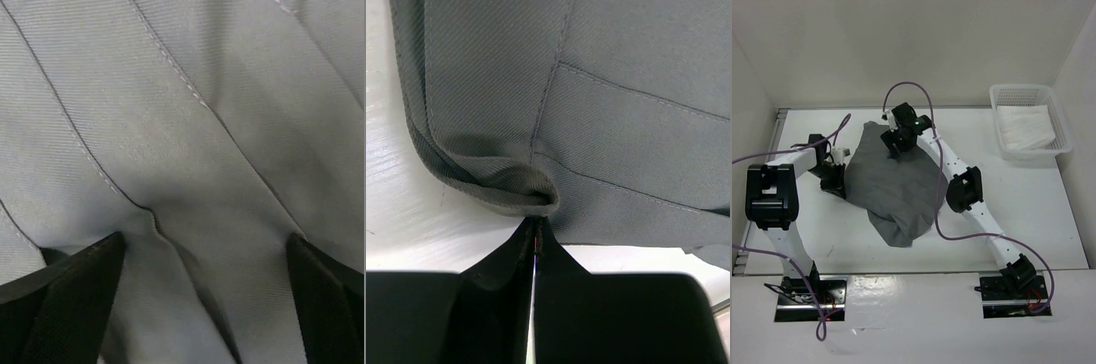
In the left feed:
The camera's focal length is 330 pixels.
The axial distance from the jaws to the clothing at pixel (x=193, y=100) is 3.2 centimeters.
